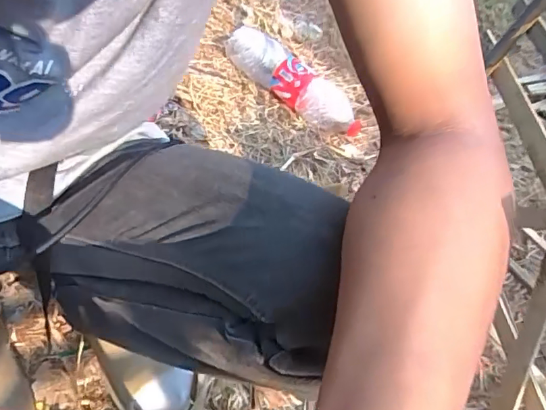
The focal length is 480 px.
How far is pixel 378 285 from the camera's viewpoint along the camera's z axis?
7.72 inches

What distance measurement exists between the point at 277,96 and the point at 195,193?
61.1 centimetres

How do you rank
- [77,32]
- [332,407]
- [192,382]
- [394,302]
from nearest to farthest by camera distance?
[332,407] → [394,302] → [77,32] → [192,382]

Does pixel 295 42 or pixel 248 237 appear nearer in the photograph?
pixel 248 237

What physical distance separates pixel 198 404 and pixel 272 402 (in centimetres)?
8.4

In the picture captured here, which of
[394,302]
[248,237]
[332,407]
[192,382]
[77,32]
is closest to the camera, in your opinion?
[332,407]

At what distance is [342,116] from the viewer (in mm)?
915

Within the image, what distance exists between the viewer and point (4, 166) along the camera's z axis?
316 mm

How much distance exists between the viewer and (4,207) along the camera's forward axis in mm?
407

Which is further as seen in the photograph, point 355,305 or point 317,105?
point 317,105

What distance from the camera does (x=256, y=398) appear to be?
543 millimetres

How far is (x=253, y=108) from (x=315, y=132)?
0.414ft

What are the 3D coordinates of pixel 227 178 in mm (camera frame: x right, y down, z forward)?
(-34, -19, 357)

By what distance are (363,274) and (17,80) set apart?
0.660ft

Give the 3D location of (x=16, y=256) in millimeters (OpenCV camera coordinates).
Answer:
(-245, 49, 452)

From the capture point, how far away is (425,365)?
0.538 ft

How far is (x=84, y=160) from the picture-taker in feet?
1.425

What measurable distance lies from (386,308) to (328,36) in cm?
112.4

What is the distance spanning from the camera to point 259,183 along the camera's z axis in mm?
342

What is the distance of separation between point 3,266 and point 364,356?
40.3 centimetres

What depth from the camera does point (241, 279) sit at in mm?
301

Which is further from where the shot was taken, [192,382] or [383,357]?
[192,382]

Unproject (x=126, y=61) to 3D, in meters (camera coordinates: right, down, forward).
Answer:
(-0.084, -0.082, 0.275)
